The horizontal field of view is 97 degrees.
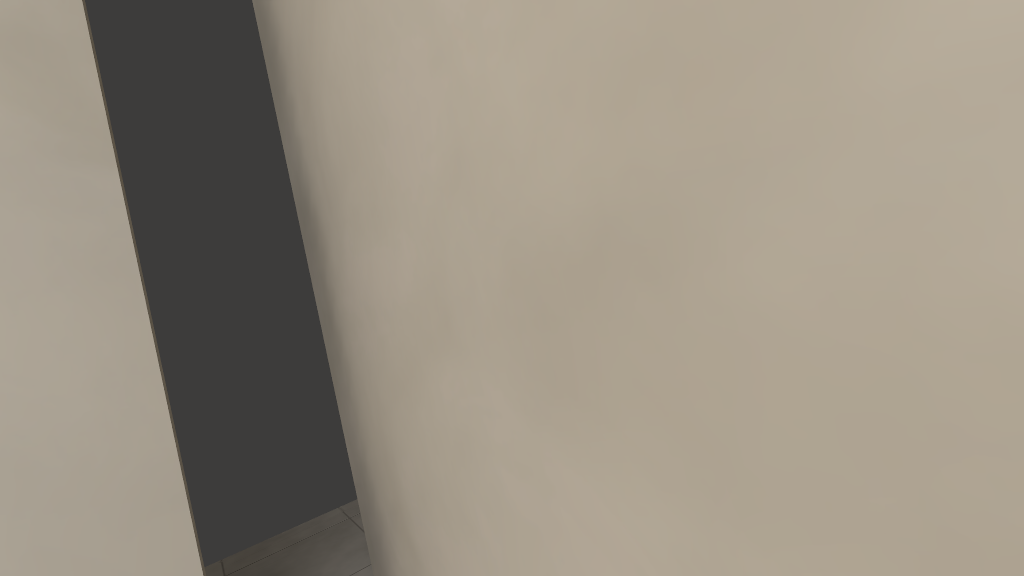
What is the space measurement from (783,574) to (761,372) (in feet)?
0.367

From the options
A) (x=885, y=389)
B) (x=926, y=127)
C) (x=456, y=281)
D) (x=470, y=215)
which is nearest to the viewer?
(x=926, y=127)

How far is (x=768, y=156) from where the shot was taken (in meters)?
0.217

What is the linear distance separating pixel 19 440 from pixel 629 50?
747 mm

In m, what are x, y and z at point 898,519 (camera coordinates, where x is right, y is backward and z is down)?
(0.169, -0.200, 0.101)

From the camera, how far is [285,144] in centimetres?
91.5

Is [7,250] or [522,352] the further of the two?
[7,250]

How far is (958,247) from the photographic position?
17.1 cm

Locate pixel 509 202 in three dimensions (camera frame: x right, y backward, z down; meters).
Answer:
(-0.002, -0.378, -0.071)

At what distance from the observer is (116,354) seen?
57.8cm

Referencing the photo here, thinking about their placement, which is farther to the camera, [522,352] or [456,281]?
[456,281]

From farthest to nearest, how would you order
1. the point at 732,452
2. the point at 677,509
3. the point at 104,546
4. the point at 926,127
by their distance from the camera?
the point at 104,546 → the point at 677,509 → the point at 732,452 → the point at 926,127

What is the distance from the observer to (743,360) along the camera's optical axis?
0.243 metres

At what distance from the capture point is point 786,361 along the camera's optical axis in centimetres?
22.6

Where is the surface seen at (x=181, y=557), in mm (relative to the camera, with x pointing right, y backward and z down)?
(-427, -590, 349)

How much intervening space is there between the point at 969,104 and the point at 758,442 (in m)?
0.172

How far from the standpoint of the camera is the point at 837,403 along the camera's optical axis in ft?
0.693

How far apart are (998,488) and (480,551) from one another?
0.477 m

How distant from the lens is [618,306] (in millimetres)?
305

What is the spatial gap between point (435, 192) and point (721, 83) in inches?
12.04

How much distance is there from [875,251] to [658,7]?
16.5 centimetres

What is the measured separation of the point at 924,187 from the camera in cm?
17.5
